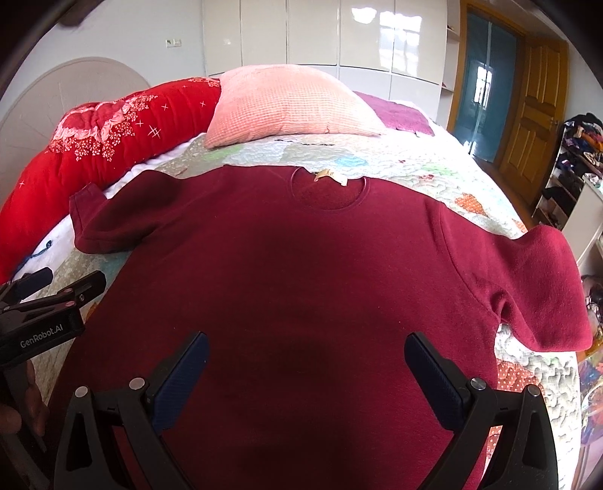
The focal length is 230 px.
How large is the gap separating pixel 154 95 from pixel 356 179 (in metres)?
0.540

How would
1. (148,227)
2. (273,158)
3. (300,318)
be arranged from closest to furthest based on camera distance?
(300,318) → (148,227) → (273,158)

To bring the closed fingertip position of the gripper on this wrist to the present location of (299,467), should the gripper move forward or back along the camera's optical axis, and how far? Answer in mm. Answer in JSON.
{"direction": "back", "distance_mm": 33}

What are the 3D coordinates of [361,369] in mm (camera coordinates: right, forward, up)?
(38, 137, -63)

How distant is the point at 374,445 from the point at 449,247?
0.193 meters

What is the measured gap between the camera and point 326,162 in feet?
1.137

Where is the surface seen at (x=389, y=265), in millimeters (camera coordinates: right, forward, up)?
(75, 193, 3)

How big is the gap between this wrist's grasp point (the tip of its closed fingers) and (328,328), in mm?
33

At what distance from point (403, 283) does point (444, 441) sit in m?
0.127

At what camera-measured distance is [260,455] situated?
101 millimetres

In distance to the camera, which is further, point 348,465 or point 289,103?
point 289,103

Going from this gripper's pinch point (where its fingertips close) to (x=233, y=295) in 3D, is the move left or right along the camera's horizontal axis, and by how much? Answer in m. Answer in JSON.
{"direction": "left", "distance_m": 0.054}

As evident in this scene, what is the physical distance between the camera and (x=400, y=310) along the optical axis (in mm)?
164

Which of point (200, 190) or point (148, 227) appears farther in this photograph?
point (200, 190)

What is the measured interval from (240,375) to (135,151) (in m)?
0.557

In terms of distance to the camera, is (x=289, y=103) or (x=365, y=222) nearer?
(x=365, y=222)

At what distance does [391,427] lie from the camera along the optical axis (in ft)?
0.360

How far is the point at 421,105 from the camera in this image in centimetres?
143.0

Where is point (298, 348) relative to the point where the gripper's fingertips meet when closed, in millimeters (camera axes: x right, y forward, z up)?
(-4, 19, -15)

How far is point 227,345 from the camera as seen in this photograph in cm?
15.0

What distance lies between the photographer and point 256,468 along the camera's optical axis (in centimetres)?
9.5

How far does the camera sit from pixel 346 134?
451mm

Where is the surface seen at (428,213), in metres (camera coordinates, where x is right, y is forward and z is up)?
(0.149, 0.246, 0.066)

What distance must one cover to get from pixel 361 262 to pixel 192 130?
584 millimetres

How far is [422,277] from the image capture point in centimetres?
18.4

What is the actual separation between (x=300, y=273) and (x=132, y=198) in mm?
236

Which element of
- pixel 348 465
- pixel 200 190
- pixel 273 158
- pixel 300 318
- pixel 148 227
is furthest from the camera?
pixel 273 158
